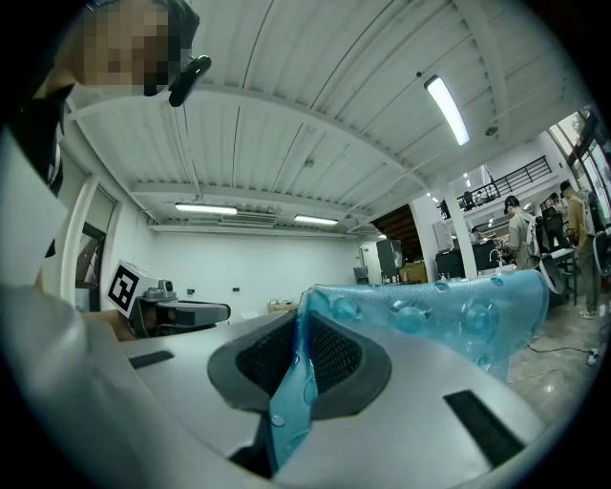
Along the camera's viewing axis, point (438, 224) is 3.13m out.
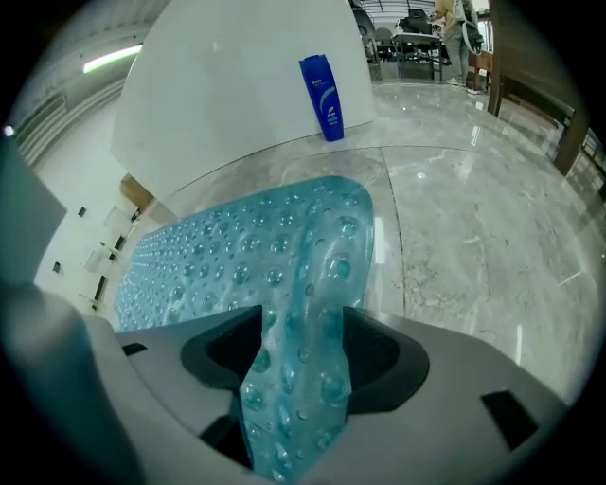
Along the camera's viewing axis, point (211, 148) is 0.40m out.
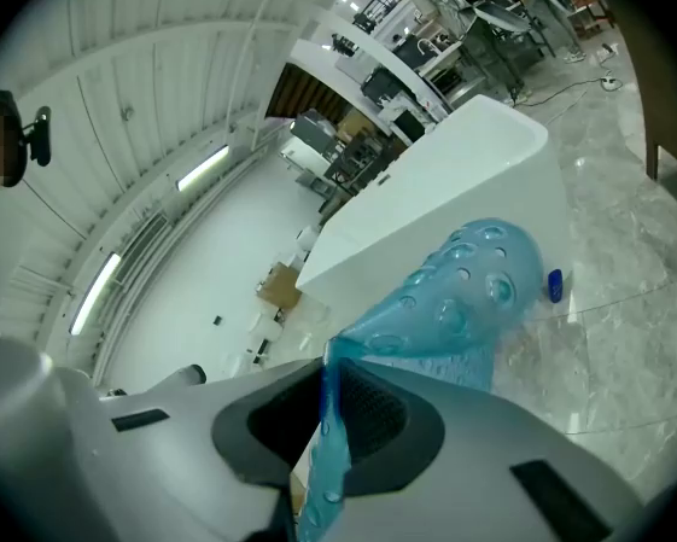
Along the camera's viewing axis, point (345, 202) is 4.01m out.
